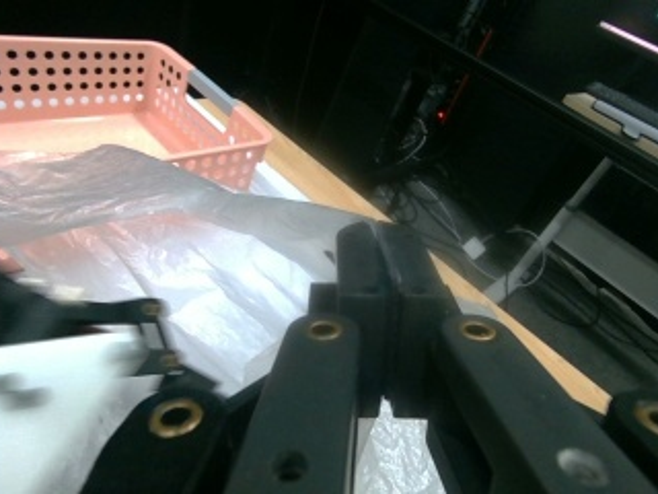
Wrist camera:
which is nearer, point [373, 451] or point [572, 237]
point [373, 451]

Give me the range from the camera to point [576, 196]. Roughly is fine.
roughly 1.4 m

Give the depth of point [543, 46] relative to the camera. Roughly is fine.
roughly 1.7 m

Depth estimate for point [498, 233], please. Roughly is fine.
roughly 1.7 m

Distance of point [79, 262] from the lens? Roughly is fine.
roughly 0.3 m

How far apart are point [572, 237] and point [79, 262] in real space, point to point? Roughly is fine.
roughly 1.6 m

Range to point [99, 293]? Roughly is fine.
roughly 0.3 m

